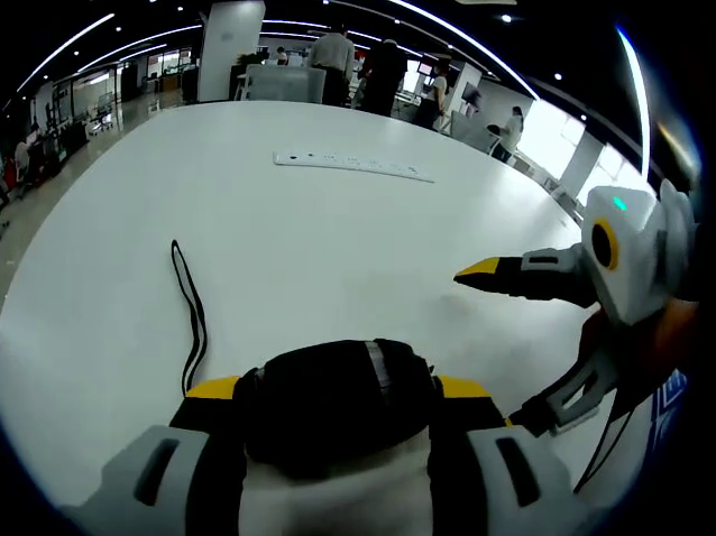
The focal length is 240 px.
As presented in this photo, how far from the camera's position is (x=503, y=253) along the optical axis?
32.6 cm

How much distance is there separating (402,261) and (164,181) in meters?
0.34

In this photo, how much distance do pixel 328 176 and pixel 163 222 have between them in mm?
230

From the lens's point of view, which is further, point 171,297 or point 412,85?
point 412,85

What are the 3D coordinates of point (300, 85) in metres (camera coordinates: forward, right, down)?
(1.250, -0.384, -1.271)

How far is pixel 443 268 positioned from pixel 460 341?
0.294 ft

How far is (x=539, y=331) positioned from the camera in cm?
23.1

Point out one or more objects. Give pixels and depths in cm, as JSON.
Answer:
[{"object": "black tape measure", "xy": [341, 408], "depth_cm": 6.7}]

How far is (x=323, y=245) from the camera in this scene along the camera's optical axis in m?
0.23

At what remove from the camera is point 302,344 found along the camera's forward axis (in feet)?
0.51

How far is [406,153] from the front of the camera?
0.53 m

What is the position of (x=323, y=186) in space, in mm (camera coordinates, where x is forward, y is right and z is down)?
(301, -45, -109)

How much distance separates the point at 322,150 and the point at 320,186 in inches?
5.51

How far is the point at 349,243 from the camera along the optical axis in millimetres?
237

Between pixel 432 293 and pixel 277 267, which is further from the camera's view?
pixel 432 293

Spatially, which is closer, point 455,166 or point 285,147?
point 285,147

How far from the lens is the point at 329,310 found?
0.18 meters

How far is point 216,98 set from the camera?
3183 mm
